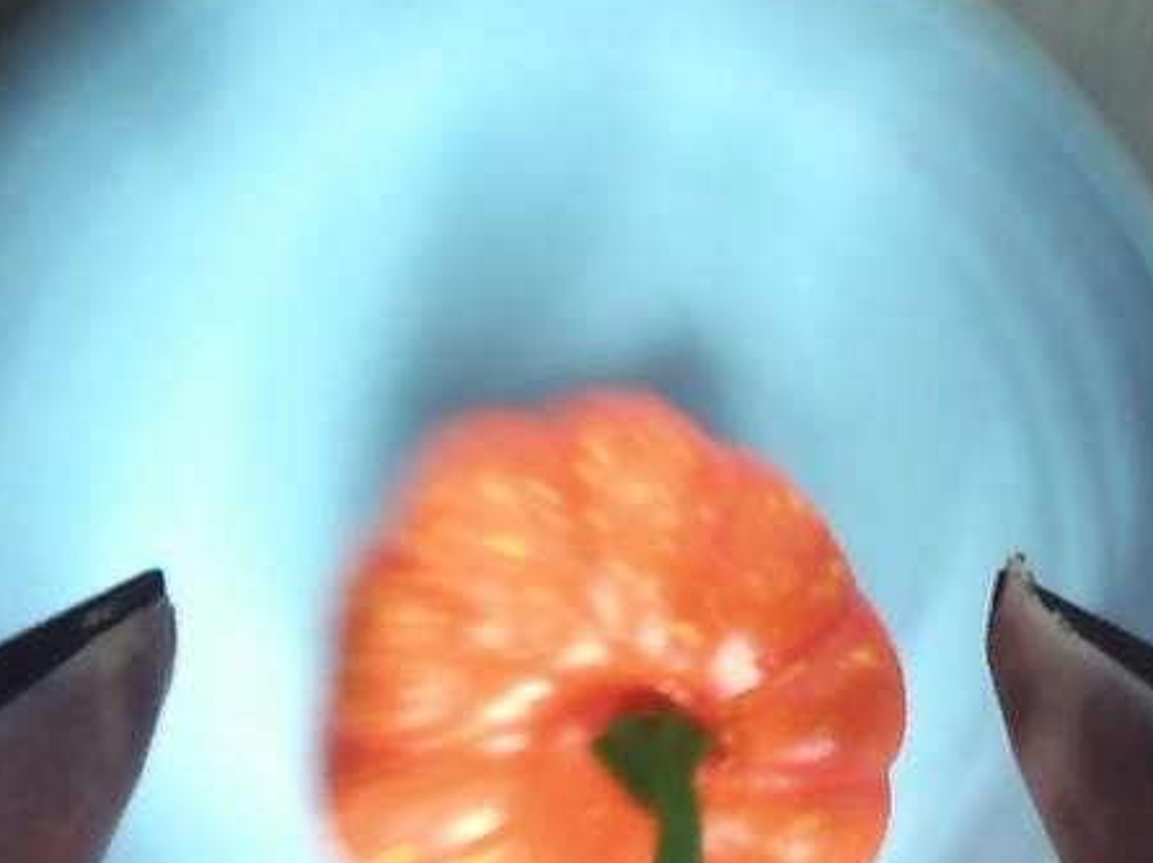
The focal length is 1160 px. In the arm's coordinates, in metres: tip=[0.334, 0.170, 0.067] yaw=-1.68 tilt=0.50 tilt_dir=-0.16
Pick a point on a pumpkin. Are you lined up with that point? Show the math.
Pumpkin: at (606, 665)
Going straight down, the gripper lands at: (585, 600)
Error right in the picture ~ 0.003 m
Error up in the picture ~ -0.008 m
Picture right, in the arm's axes = (cos(yaw), sin(yaw)) = (cos(-1.68), sin(-1.68)) = (-0.109, -0.994)
Picture up, in the arm's axes = (-sin(yaw), cos(yaw)) = (0.994, -0.109)
Move = error right * picture right + error up * picture up = 0.003 * (-0.109, -0.994) + (-0.008) * (0.994, -0.109) = (-0.008, -0.002) m
Target = tip + move = (0.334, 0.170) + (-0.008, -0.002) = (0.326, 0.168) m
Distance to move = sqrt((-0.008)**2 + (-0.002)**2) = 0.008 m
Lined up (within 0.02 m)? 0.008 < 0.02, so yes
